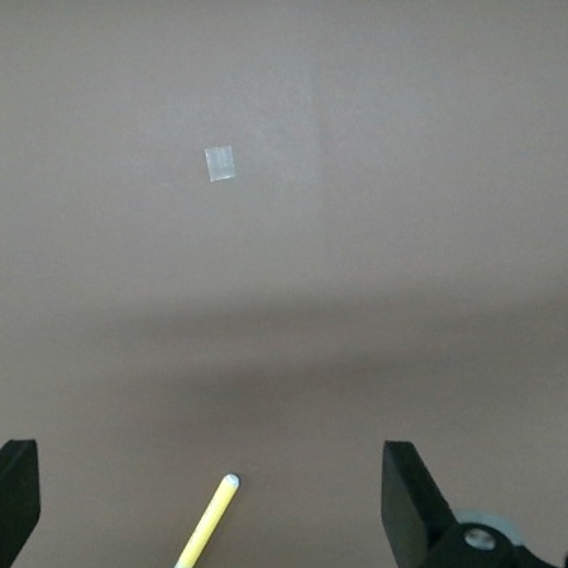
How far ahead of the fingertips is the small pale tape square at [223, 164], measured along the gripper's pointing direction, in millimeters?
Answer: about 380 mm
